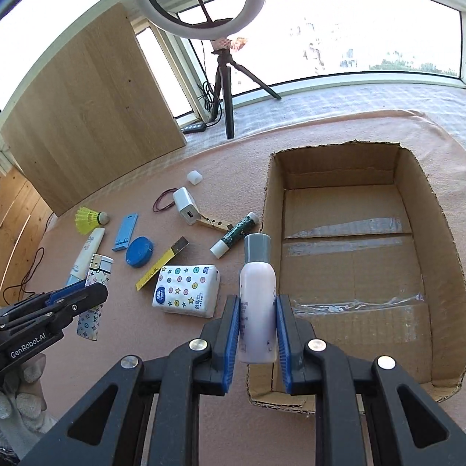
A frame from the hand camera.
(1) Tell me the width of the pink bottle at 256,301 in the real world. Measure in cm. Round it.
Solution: Roughly 2 centimetres.
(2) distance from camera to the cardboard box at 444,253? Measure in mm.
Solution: Roughly 152 millimetres.
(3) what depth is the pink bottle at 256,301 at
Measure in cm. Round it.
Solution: Roughly 11 centimetres.
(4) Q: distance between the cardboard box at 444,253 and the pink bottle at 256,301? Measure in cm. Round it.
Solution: Roughly 17 centimetres.
